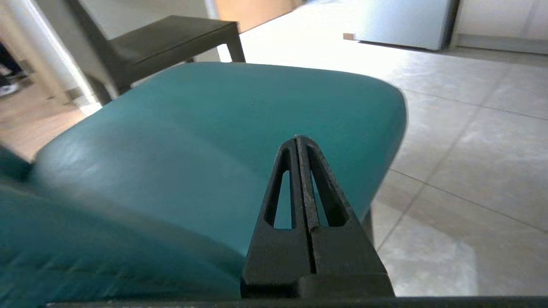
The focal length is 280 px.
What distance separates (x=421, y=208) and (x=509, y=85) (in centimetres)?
94.4

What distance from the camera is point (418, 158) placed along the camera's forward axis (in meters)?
1.075

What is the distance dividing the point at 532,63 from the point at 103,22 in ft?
6.671

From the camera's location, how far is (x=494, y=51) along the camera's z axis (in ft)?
5.211

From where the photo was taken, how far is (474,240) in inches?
30.74

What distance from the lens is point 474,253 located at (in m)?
0.754

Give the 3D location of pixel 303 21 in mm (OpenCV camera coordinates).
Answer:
(283, -1346, 2769)

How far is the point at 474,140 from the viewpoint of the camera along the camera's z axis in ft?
3.595

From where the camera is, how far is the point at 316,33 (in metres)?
2.427

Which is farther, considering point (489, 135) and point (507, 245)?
point (489, 135)

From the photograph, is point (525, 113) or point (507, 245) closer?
point (507, 245)

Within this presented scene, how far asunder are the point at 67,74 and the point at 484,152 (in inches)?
103.76

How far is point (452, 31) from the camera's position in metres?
1.683

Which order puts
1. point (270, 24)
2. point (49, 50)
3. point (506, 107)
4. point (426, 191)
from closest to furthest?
1. point (426, 191)
2. point (506, 107)
3. point (49, 50)
4. point (270, 24)

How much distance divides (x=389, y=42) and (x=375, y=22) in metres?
0.179

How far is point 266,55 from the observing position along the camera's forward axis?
7.436 feet

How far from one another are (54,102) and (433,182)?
2661 mm

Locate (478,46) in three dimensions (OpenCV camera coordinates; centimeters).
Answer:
(122.3, -65.8, 165.6)

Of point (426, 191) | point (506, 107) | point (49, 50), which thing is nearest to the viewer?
point (426, 191)

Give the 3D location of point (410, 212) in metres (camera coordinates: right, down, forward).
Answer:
(0.436, 0.183, 0.890)

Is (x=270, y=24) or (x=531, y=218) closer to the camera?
(x=531, y=218)

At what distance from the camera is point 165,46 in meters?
0.756

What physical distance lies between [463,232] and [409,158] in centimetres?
34.7
